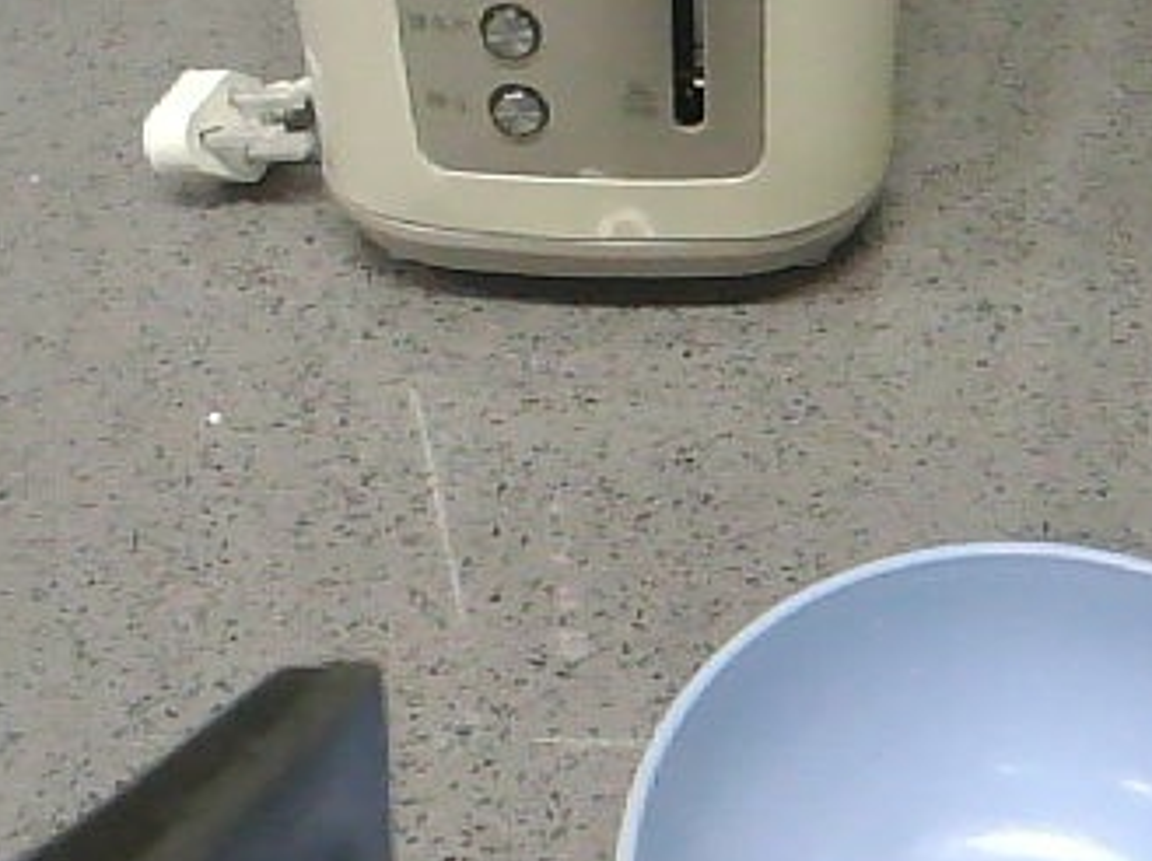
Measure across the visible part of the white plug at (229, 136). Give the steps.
Physical size ~ 3.1 cm
Edge pixels: (229, 71), (229, 183)
Size in the image = 183 - 71 = 112 px
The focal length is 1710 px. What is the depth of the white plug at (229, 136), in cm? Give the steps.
Distance from the camera = focal length * physical size / size in the image = 1710 * 3.1 / 112 = 47.3 cm
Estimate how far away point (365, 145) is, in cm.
42.1
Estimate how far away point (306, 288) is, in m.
0.456
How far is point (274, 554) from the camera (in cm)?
38.2
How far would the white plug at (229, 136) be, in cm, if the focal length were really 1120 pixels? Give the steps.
Distance from the camera = focal length * physical size / size in the image = 1120 * 3.1 / 112 = 31.0 cm
